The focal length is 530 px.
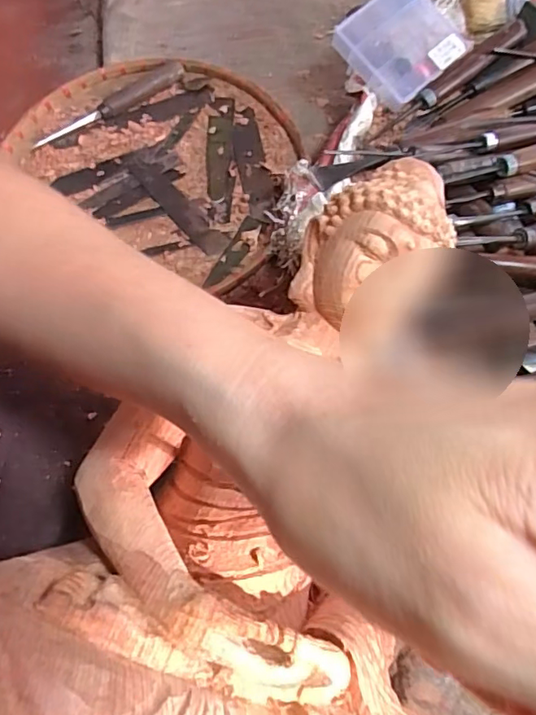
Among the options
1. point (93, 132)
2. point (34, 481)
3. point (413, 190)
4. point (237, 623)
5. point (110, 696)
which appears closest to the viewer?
point (110, 696)

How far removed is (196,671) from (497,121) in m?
0.43

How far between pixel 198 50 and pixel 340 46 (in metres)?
0.22

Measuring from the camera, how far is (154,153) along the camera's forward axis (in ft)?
1.67

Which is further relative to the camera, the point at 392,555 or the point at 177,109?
the point at 177,109

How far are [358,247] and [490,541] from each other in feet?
0.55

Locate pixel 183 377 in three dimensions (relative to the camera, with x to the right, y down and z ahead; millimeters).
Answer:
(-21, 5, 132)

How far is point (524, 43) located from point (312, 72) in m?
0.22

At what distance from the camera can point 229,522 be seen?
22.2 centimetres

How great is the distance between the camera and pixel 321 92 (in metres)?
0.55

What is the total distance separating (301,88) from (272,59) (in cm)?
5.6

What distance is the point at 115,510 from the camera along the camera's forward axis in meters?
0.20

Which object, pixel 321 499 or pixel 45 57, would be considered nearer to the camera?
pixel 321 499

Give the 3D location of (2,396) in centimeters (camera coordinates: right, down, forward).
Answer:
(-14.0, 2.0, 28.1)

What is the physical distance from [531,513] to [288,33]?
0.64 meters

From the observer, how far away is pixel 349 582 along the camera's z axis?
99 mm

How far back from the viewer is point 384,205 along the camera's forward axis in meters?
0.23

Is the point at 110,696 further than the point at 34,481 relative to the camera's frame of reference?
No

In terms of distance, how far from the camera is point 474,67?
44.0cm

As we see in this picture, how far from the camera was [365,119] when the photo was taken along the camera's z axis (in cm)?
44.4

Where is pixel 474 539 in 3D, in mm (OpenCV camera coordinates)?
(32, 28, 86)

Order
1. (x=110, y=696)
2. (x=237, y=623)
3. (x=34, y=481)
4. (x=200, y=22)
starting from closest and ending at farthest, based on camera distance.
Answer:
(x=110, y=696), (x=237, y=623), (x=34, y=481), (x=200, y=22)

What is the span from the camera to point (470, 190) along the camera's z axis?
397 mm
